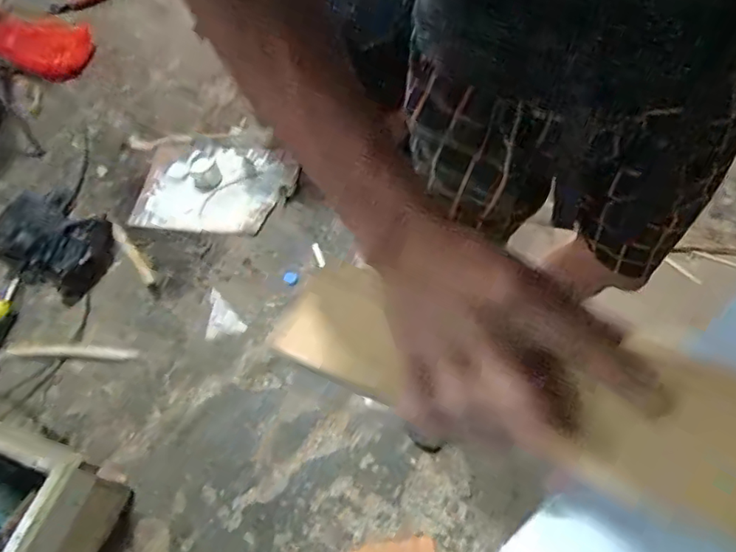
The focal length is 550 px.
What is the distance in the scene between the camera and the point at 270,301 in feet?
4.467

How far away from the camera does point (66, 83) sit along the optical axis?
173.7 cm

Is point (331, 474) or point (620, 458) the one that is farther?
point (331, 474)

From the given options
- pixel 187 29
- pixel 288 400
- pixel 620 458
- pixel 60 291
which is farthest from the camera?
pixel 187 29

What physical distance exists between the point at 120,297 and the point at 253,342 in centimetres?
36.8

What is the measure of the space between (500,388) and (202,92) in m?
1.878

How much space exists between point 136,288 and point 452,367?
1.286 m

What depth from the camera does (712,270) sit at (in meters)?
1.381

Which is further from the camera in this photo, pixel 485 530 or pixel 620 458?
pixel 485 530

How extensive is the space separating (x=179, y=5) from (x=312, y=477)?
1664mm

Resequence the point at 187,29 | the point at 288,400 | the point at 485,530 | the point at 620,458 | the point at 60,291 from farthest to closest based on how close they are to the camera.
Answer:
the point at 187,29 → the point at 60,291 → the point at 288,400 → the point at 485,530 → the point at 620,458

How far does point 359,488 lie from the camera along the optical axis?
110.7 cm

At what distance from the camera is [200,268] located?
1419mm

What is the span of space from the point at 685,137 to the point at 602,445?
0.388 metres

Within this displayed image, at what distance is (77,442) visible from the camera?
4.022 feet

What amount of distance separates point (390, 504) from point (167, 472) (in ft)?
1.516

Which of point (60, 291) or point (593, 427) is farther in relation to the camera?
point (60, 291)

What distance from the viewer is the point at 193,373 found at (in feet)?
4.183

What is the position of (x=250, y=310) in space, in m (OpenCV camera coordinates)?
(-0.275, 0.083, 1.339)

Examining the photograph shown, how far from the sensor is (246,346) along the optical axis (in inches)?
50.91

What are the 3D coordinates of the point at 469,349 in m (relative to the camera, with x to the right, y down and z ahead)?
(0.051, 0.037, 0.273)

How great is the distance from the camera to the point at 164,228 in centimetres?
149.1

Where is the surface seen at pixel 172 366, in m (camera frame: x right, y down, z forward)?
(-0.441, 0.208, 1.294)
